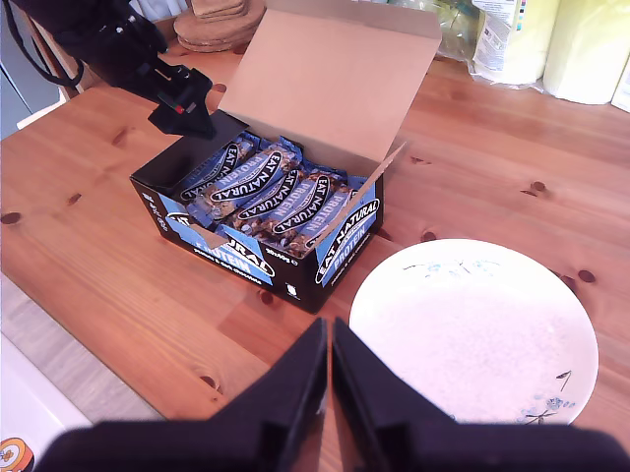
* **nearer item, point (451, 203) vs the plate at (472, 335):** The plate at (472, 335)
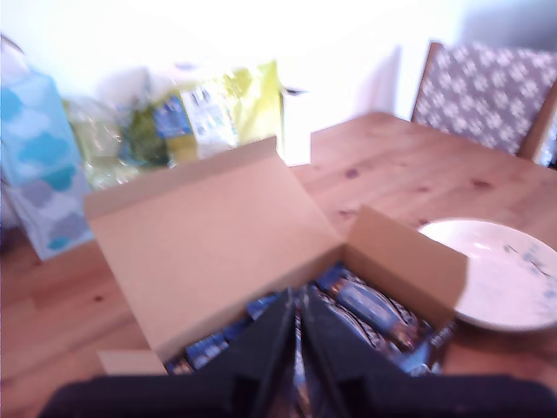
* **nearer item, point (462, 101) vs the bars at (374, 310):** The bars at (374, 310)
